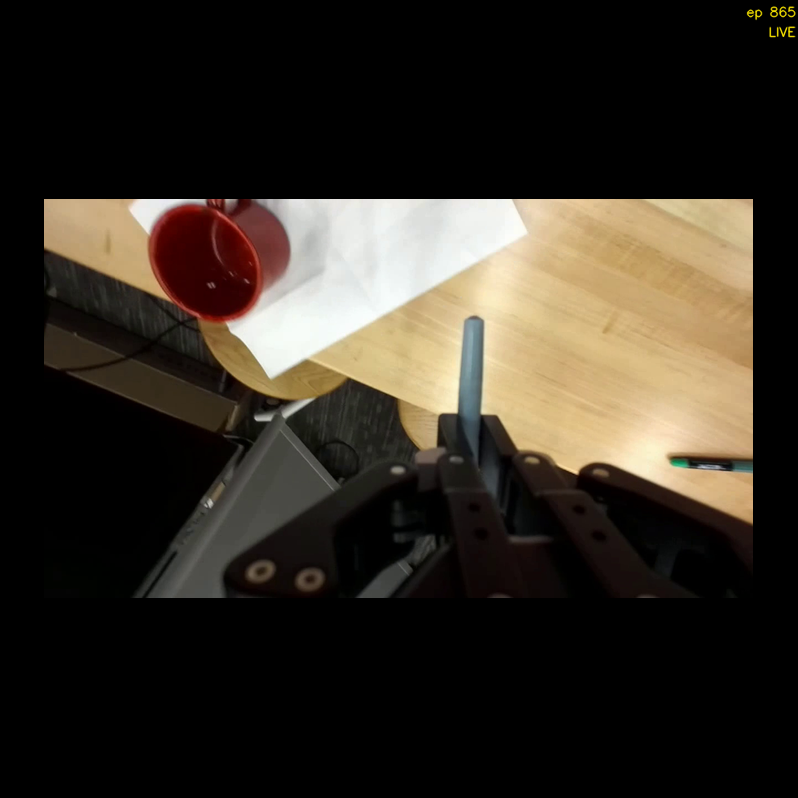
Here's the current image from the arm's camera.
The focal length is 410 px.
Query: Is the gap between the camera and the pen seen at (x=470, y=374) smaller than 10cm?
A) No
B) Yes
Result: A
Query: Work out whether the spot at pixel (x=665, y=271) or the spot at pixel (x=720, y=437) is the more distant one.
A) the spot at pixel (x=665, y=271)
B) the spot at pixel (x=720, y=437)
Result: B
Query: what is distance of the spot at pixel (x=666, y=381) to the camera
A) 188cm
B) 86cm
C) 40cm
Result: C
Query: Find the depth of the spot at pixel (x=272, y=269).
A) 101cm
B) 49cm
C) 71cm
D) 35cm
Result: D
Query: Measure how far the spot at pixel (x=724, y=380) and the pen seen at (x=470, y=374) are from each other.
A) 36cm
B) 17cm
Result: A
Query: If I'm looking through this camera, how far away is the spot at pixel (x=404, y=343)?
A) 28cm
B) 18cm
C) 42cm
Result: C
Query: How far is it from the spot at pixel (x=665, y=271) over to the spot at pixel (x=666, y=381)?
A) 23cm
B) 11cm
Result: B
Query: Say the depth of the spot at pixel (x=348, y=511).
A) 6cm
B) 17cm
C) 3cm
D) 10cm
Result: D
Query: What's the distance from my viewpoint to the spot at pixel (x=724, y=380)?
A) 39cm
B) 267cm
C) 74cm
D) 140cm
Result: A
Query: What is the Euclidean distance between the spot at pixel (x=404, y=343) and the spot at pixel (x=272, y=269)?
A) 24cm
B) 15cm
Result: B
